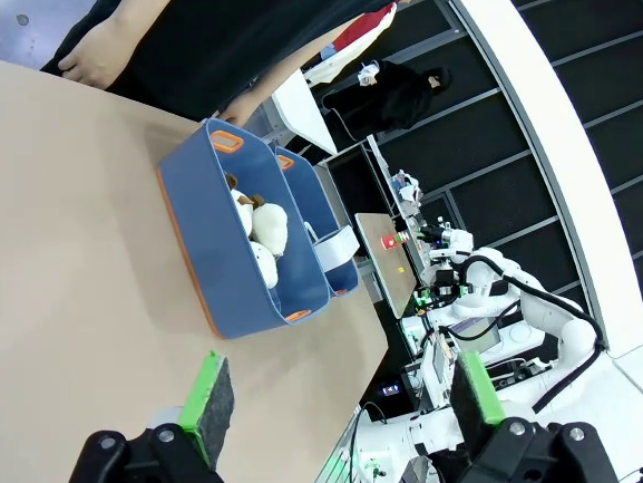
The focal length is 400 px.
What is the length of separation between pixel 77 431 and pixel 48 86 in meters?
0.35

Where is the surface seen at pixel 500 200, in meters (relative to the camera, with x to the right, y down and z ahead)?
(1.952, -0.457, 4.101)

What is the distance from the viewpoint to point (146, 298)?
394mm

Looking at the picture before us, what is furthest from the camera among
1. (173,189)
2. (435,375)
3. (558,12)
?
(558,12)

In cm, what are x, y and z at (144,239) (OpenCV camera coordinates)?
(-19.9, -0.3, 42.5)

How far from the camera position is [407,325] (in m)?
2.10

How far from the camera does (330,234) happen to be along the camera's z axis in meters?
0.81

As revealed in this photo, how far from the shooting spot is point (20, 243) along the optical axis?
0.897 ft

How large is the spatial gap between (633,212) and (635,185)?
0.30m

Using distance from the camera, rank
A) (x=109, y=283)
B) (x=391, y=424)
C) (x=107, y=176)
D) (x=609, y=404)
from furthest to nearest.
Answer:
1. (x=609, y=404)
2. (x=391, y=424)
3. (x=107, y=176)
4. (x=109, y=283)

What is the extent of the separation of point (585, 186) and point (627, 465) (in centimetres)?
287.0

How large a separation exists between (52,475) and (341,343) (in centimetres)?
67.2

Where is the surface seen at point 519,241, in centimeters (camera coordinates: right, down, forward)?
(218.7, -0.8, 410.0)

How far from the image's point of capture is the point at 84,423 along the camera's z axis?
0.864 feet

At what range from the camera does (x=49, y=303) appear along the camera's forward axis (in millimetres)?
282

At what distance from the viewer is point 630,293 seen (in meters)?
3.67

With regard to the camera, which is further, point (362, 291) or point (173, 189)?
point (362, 291)

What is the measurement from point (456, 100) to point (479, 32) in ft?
2.81

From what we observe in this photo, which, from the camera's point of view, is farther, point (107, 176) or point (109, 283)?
point (107, 176)

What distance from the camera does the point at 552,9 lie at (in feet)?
11.50

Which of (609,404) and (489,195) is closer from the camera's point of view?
(609,404)

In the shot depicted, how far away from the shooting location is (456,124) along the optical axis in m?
4.11

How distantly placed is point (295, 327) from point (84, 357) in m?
0.42
